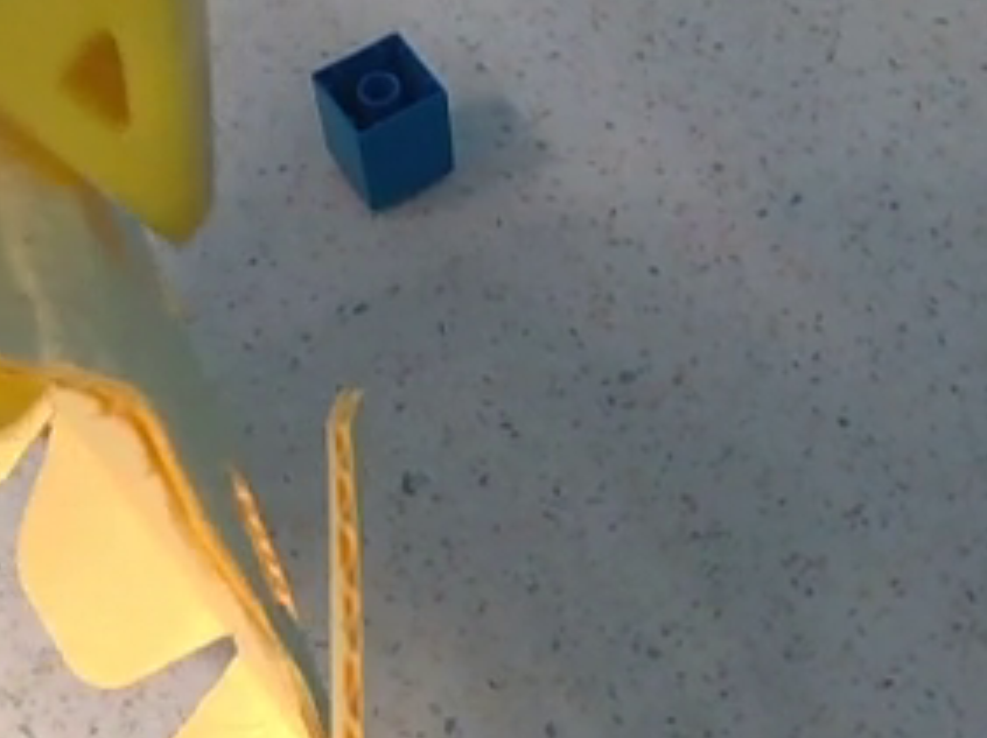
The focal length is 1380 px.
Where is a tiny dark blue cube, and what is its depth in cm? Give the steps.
Position in the image: (379, 120)
Edges: (354, 54), (422, 189)
Size in pixels = √((422 − 354)² + (189 − 54)²) = 151 px
True size ≈ 4.8 cm
Depth = focal length × true size ÷ size in pixels = 1380 × 4.8 ÷ 151 = 43.9 cm
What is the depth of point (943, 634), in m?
0.36
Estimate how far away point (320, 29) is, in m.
0.50
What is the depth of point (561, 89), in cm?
46.9
